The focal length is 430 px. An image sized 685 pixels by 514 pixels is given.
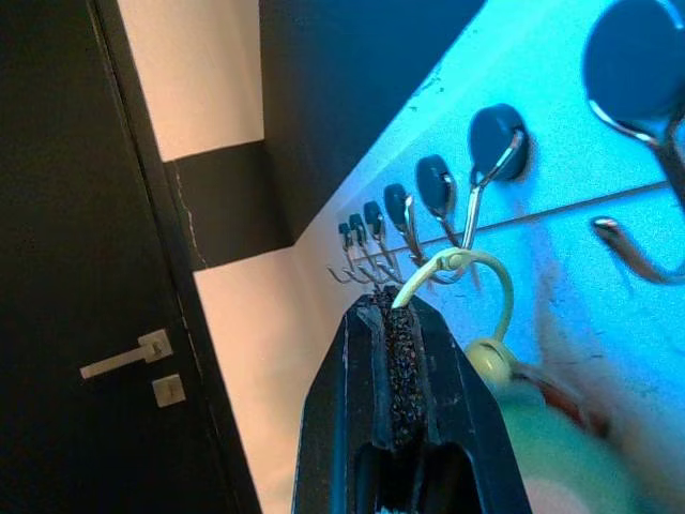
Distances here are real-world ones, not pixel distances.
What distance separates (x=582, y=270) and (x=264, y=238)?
29.35 inches

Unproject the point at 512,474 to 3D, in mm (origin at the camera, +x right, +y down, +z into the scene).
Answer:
(26, 34, 65)

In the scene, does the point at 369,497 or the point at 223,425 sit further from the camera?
the point at 223,425

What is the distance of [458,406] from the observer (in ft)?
0.238

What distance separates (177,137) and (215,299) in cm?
31.1

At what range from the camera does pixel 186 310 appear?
818 mm

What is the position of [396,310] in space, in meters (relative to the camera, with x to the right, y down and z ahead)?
(0.011, 0.012, 0.091)

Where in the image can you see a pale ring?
(470, 282)

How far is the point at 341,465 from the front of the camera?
0.065m

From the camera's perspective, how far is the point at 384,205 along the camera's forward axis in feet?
0.743

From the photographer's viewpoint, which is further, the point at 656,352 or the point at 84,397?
the point at 84,397

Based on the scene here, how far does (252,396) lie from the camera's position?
82.6 cm

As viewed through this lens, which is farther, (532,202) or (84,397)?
(84,397)

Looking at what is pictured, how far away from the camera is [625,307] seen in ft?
0.318

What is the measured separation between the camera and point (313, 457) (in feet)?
0.224

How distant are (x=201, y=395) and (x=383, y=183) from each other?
0.735 m

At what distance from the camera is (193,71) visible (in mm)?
810

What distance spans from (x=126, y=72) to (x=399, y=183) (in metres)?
0.807
